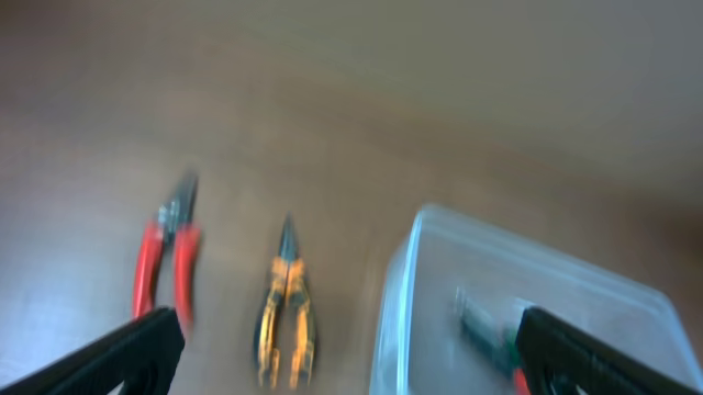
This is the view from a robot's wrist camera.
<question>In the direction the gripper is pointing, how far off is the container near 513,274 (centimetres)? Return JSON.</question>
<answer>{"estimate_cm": 25.2}</answer>
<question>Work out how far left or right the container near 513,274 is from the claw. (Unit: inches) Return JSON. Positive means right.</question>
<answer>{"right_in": 7.2}</answer>
